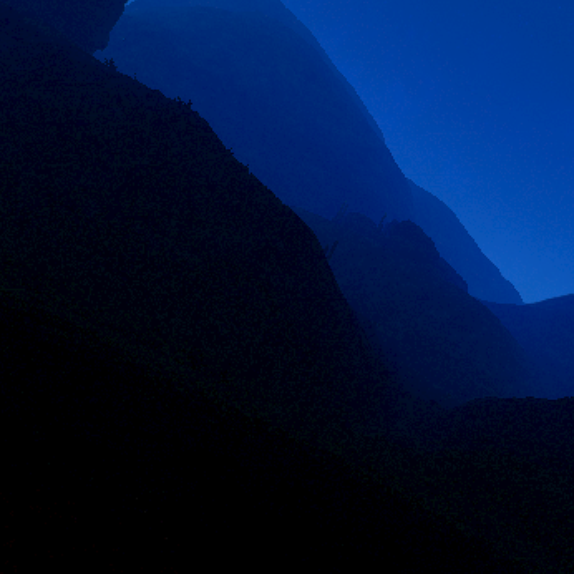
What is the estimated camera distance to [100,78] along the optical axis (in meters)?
37.9

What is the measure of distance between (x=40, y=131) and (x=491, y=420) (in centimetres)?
2743

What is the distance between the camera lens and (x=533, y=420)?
27.3 meters

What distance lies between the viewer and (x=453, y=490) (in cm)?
1786

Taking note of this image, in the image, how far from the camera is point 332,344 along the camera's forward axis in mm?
29179

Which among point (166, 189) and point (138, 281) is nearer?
point (138, 281)

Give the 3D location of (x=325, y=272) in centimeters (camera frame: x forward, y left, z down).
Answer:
(3269, -248, -77)

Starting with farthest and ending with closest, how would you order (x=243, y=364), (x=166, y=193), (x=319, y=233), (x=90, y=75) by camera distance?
(x=319, y=233)
(x=90, y=75)
(x=166, y=193)
(x=243, y=364)

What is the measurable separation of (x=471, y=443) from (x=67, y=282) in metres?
19.5

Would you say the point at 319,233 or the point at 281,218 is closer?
the point at 281,218

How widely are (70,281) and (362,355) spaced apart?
16915mm

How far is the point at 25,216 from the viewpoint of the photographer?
77.1ft

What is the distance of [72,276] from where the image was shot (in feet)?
73.6

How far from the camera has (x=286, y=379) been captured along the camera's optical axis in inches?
979

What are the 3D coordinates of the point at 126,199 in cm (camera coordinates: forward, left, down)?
(2669, 719, -384)

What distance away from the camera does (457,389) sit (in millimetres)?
51919

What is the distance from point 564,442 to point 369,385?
11.0 metres

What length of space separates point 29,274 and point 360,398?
16.7 m

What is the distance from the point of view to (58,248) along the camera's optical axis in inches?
920

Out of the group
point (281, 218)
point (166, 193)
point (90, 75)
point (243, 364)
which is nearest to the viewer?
point (243, 364)

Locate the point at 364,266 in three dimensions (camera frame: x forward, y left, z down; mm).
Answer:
(63247, -9337, -2328)

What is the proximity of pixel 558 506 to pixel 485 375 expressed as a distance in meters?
41.5

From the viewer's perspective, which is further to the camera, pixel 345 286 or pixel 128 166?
pixel 345 286
